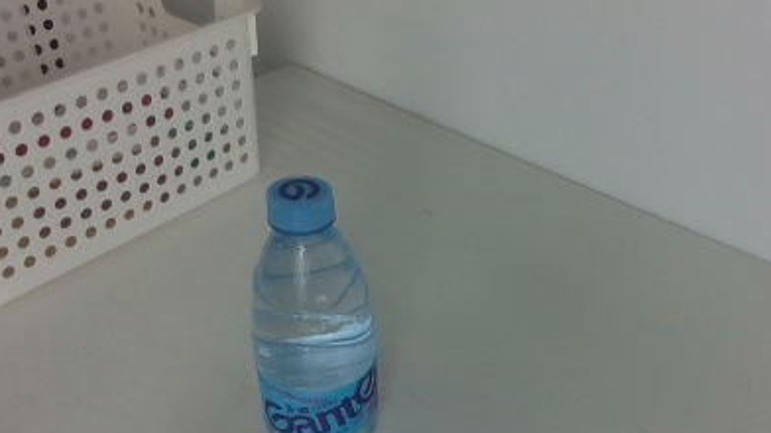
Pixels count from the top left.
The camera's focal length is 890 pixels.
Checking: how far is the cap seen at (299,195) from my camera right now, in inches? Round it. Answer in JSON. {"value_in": 16}
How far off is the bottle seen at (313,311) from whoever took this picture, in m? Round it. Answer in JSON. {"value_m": 0.43}
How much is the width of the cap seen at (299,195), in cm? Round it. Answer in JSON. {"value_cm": 3}
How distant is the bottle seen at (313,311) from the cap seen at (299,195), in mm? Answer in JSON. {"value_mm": 57}
